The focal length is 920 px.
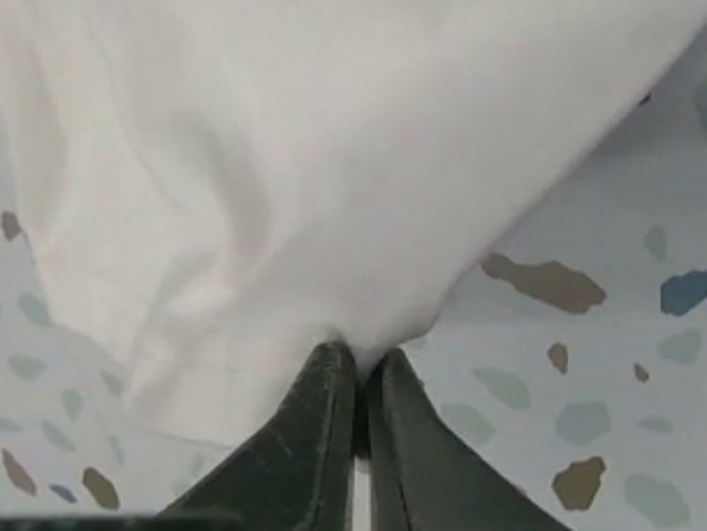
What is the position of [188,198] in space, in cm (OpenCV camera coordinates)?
(-4.3, -1.7, 23.8)

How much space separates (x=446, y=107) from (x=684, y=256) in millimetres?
62

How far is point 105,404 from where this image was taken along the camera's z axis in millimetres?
306

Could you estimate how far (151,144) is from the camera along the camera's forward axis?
0.778 feet

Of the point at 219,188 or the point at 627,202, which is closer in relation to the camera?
the point at 627,202

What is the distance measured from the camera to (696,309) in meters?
0.204

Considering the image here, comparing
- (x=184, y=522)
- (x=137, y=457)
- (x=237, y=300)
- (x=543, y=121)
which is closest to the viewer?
(x=184, y=522)

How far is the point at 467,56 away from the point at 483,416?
0.324 ft

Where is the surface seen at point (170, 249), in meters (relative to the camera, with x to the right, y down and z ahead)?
(-0.050, -0.004, 0.249)

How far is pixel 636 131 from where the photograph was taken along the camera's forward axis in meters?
0.192

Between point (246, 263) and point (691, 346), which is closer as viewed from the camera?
point (691, 346)

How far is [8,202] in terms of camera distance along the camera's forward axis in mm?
283

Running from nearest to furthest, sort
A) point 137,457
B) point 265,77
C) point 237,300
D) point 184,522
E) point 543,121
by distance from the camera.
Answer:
point 184,522, point 543,121, point 265,77, point 237,300, point 137,457

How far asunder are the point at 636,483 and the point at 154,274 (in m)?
0.140

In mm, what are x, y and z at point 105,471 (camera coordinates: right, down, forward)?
(-87, 72, 322)

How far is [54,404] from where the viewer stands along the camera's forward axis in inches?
12.51

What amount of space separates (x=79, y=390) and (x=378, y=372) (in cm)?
20.4

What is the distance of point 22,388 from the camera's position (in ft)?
1.054

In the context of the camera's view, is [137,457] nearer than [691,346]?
No

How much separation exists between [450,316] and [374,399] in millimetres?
115

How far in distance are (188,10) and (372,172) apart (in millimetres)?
61

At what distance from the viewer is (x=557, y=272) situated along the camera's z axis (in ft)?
0.704

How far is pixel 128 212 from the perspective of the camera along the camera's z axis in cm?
25.3
